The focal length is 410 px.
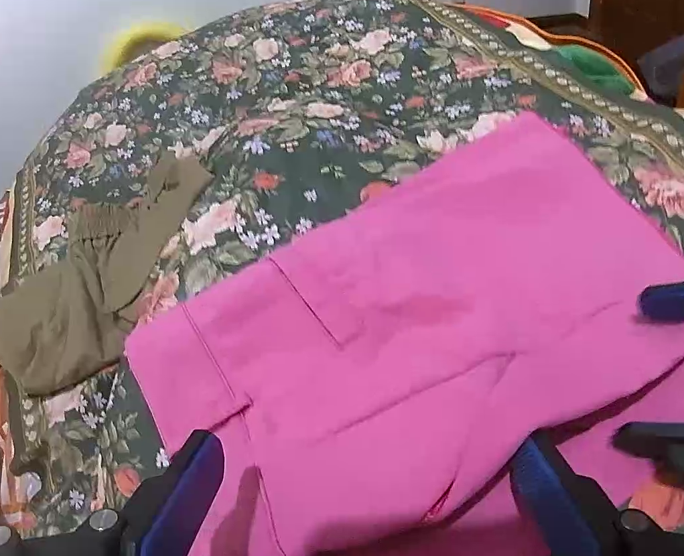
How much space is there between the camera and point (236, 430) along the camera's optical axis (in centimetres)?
16.5

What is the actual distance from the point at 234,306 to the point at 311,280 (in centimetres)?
4.4

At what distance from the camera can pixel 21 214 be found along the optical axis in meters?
0.496

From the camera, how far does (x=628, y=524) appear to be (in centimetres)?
5.7

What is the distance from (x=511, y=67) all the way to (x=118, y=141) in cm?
54.1

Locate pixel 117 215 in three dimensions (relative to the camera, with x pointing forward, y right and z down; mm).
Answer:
(442, -270, -82)

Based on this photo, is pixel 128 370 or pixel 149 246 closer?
pixel 128 370

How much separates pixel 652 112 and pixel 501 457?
36.4 cm

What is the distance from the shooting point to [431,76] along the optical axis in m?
0.443

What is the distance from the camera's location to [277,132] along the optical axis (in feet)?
1.189

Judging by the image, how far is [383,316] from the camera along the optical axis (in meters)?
0.191

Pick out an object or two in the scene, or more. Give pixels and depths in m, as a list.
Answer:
- pink pants (433, 322): 0.183 m
- floral bedspread (339, 67): 0.504 m

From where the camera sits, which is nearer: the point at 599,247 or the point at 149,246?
the point at 599,247

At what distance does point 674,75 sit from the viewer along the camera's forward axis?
3.647 ft

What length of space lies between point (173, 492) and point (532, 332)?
0.153 metres

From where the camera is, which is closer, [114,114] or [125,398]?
[125,398]

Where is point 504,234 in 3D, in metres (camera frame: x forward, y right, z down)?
(0.222, 0.092, -0.027)

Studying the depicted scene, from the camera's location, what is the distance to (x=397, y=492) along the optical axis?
104mm
